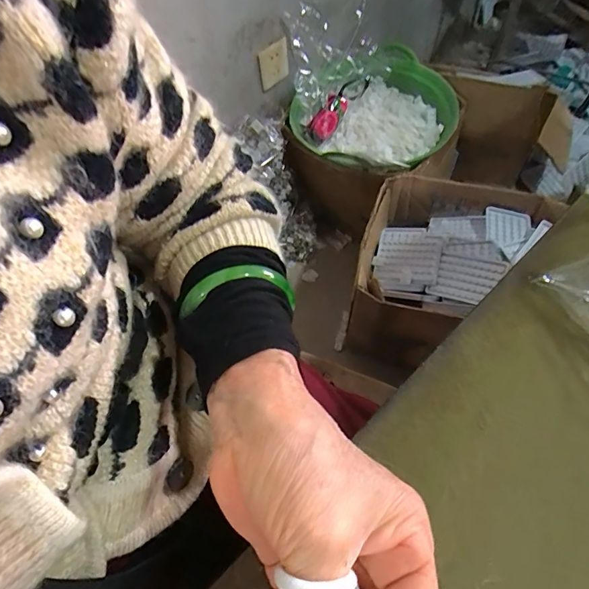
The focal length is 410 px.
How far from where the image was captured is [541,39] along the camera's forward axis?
1434mm

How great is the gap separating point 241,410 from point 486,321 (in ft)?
0.601

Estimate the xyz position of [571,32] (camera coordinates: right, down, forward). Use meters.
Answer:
(0.848, -0.803, 1.290)

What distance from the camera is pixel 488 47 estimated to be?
4.712 ft

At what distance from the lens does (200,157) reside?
0.266m

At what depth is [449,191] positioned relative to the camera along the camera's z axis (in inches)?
34.17

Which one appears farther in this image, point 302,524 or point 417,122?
point 417,122

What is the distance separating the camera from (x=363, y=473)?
6.56 inches

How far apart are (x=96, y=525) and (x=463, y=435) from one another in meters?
0.228

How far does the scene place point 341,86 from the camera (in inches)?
39.77

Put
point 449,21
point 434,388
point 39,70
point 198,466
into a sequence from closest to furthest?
1. point 39,70
2. point 434,388
3. point 198,466
4. point 449,21

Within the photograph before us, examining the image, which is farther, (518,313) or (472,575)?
(518,313)

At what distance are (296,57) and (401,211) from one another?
1.397ft

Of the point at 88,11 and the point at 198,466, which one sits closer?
the point at 88,11

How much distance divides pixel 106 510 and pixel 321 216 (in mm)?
1012

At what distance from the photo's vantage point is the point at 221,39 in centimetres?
90.2

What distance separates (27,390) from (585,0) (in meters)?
1.479

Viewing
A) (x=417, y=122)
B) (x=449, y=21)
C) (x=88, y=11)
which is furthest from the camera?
(x=449, y=21)

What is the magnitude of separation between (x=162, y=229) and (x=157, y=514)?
7.73 inches

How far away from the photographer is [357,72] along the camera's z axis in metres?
0.984

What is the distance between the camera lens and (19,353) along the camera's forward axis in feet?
0.489

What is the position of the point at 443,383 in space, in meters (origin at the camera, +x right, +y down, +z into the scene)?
(0.094, 0.057, 0.262)

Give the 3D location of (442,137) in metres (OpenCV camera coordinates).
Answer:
(0.333, -0.355, 0.940)
